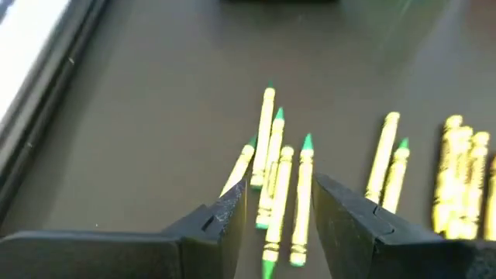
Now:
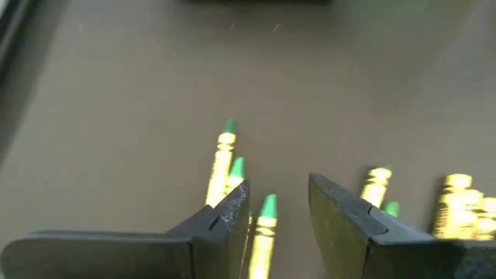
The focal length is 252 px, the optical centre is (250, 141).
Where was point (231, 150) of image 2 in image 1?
[273, 101]
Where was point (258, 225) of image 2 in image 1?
[300, 157]
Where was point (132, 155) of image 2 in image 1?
[193, 111]
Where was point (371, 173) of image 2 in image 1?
[386, 117]
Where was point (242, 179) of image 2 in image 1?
[284, 124]
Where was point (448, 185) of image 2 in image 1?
[447, 126]
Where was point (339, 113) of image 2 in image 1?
[354, 78]
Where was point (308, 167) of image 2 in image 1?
[334, 117]
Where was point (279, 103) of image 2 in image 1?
[306, 72]
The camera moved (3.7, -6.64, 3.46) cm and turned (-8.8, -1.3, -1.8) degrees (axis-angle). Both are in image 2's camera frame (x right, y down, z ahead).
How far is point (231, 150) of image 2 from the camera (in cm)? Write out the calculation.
Same point in image 1: (273, 101)
Lens distortion: small
Without the rotation = (273, 101) rotated by (8.8, 1.3, 1.8) degrees = (282, 61)
Disparity in y = 61 - 150 = -89 px
Pixels from centre = 61 - 141 = -80 px
Depth = (focal length * move down - pixels from centre * move ahead) / disparity = (252 * (-6.64) - (-80) * 3.46) / (-89) = (-1673.28 - (-276.8)) / (-89) = -1396.48 / (-89) = 15.7 cm
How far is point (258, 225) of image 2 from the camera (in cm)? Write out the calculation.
Same point in image 1: (300, 157)
Lens distortion: small
Without the rotation = (300, 157) rotated by (8.8, 1.3, 1.8) degrees = (306, 120)
Disparity in y = 120 - 225 = -105 px
Pixels from centre = 120 - 141 = -21 px
Depth = (focal length * move down - pixels from centre * move ahead) / disparity = (252 * (-6.64) - (-21) * 3.46) / (-105) = (-1673.28 - (-72.66)) / (-105) = -1600.62 / (-105) = 15.2 cm
